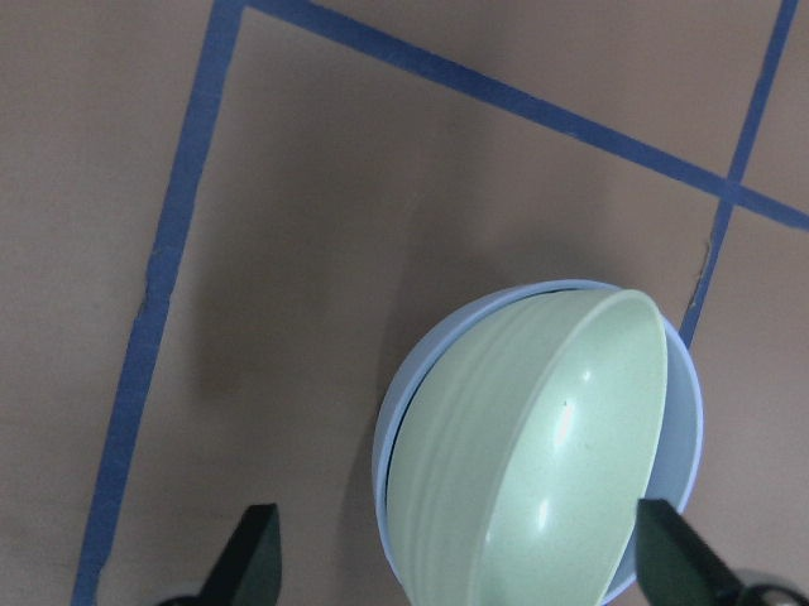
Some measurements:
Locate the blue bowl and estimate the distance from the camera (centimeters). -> (407, 402), 19 cm
